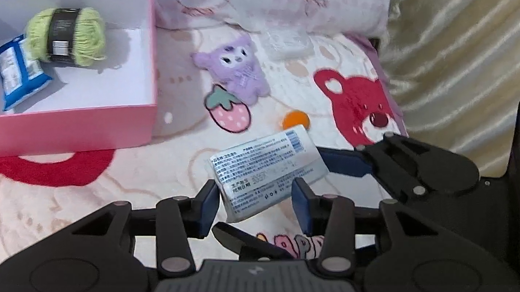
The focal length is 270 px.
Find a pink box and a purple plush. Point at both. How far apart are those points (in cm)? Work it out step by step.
Pink box: at (122, 91), depth ≈ 34.6 cm
Purple plush: at (233, 65), depth ≈ 39.3 cm
Offset across the image ≈ 15.8 cm
Depth offset = 39.3 - 34.6 = 4.7 cm
Total distance = √(offset across the image² + depth offset²) = √(15.8² + 4.7²) = 16.5 cm
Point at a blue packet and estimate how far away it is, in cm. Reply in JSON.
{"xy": [22, 75], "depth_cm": 26.6}
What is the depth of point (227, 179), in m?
0.147
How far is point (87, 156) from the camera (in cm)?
29.2
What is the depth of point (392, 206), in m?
0.086
